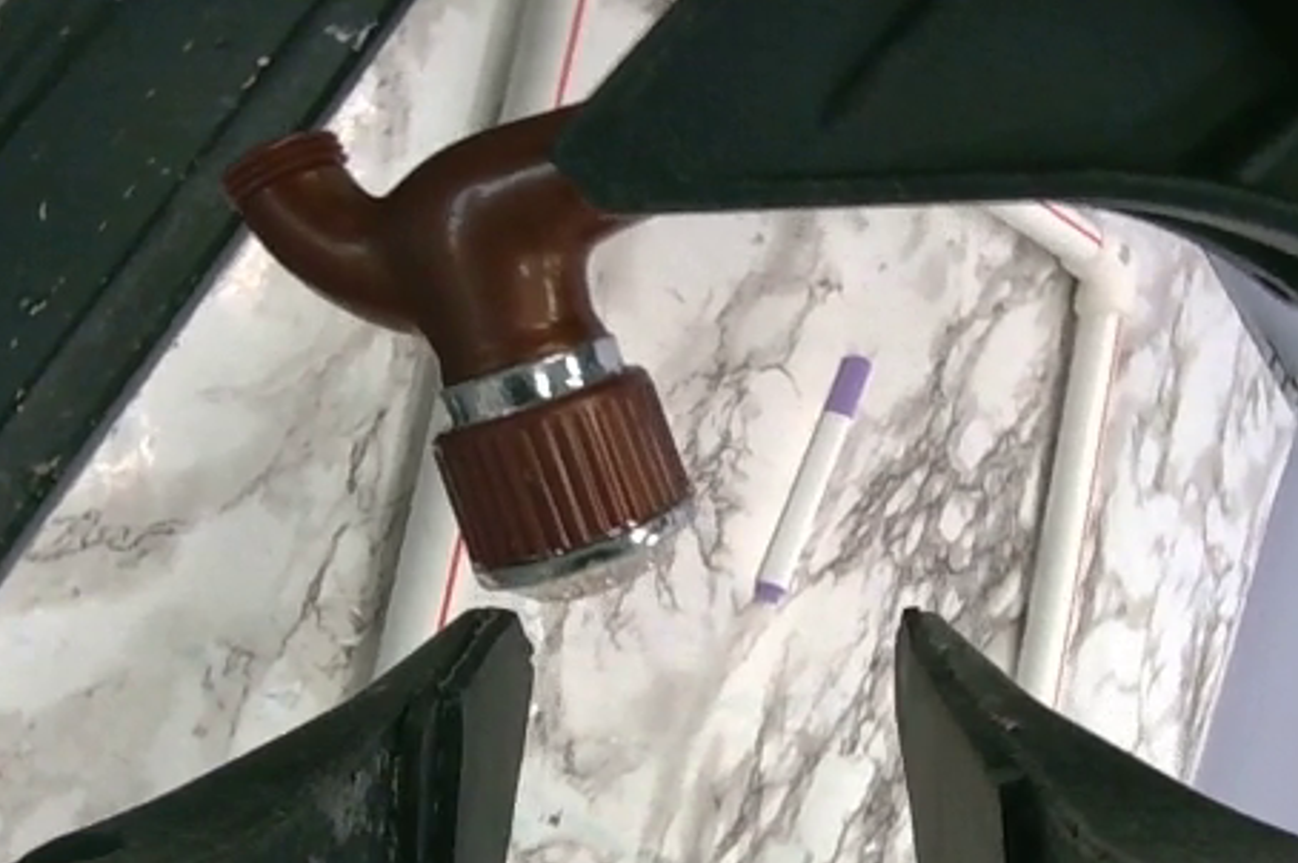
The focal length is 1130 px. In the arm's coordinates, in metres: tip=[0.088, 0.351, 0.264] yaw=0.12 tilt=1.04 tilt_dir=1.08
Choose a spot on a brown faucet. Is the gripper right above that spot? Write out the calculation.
Brown faucet: pixel (561, 470)
Spot straight below the gripper: (152, 515)
Gap right in the image ≈ -0.007 m, after correcting for the viewing angle (in raw pixels, the point is right of the landing spot)
Gap up in the image ≈ 0.022 m
Image right, in the arm's axes = (cos(yaw), sin(yaw)) = (cos(0.12), sin(0.12)) = (0.993, 0.120)
Image up, in the arm's axes = (-sin(yaw), cos(yaw)) = (-0.120, 0.993)
Move = gap right × image right + gap up × image up = -0.007 × (0.993, 0.120) + 0.022 × (-0.120, 0.993) = (-0.010, 0.021) m
New position = tip + move = (0.088, 0.351) + (-0.010, 0.021) = (0.078, 0.372) m
Length of the move = √((-0.010)² + 0.021²) = 0.023 m
Lined up (within 0.02 m)? 0.023 ≥ 0.02, so no
